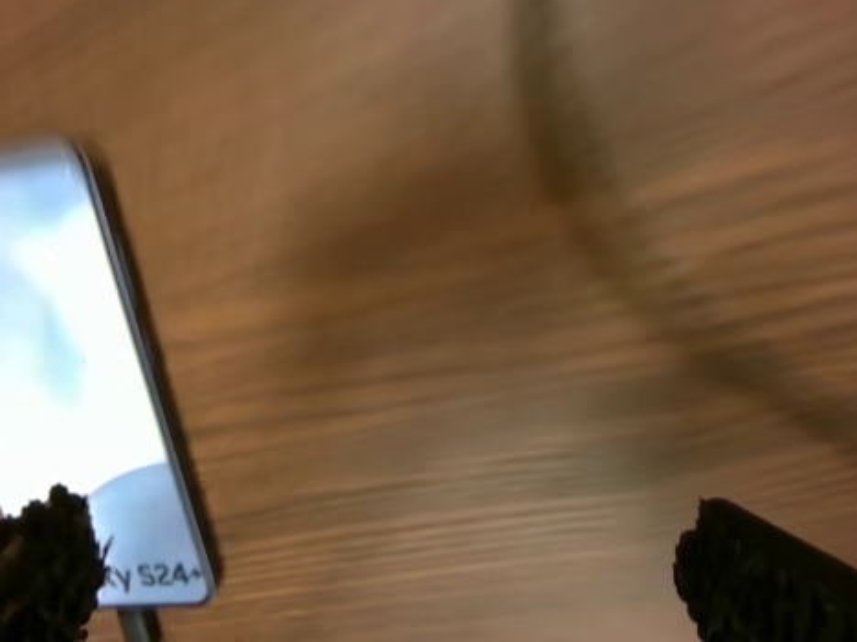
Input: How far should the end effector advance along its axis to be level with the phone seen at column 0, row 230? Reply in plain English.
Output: The remaining forward travel before the fingers are even with the phone seen at column 0, row 230 is 4.1 in.
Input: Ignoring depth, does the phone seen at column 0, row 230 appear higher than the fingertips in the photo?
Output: Yes.
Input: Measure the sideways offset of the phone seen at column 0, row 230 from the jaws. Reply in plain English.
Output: The horizontal offset in the image from the tool tip to the phone seen at column 0, row 230 is 5.0 in to the left.
